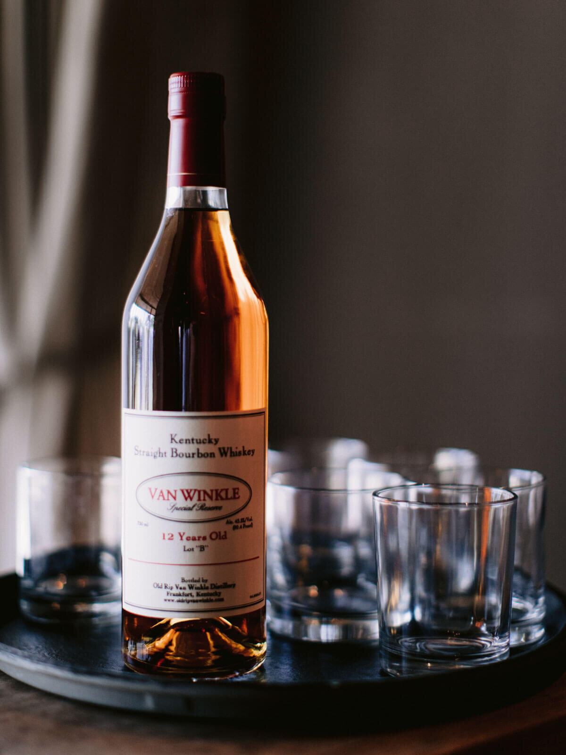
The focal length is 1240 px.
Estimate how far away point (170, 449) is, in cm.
63.1
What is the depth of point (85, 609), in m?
0.751
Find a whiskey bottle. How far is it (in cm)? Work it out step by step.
Position in the image: (195, 421)
Edge pixels: (195, 72), (195, 675)
Span in the image = 675 - 72 = 603 px
Actual span ≈ 31.2 cm
Distance from the camera = focal length × actual span / span in the image = 1240 × 31.2 / 603 = 64.2 cm
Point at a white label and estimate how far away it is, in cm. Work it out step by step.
Position in the image: (193, 513)
Edge pixels: (193, 617), (195, 412)
Span in the image = √((195 - 193)² + (617 - 412)²) = 205 px
Actual span ≈ 10.5 cm
Distance from the camera = focal length × actual span / span in the image = 1240 × 10.5 / 205 = 63.5 cm
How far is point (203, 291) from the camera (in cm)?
65.7
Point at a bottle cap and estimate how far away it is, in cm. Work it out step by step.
Position in the image: (196, 95)
Edge pixels: (169, 93), (225, 97)
Span in the image = √((225 - 169)² + (97 - 93)²) = 56 px
Actual span ≈ 2.9 cm
Distance from the camera = focal length × actual span / span in the image = 1240 × 2.9 / 56 = 64.2 cm
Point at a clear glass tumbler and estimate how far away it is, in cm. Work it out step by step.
Position in the image: (443, 575)
Edge pixels: (438, 669), (449, 485)
Span in the image = √((449 - 438)² + (669 - 485)²) = 184 px
Actual span ≈ 9.4 cm
Distance from the camera = focal length × actual span / span in the image = 1240 × 9.4 / 184 = 63.3 cm
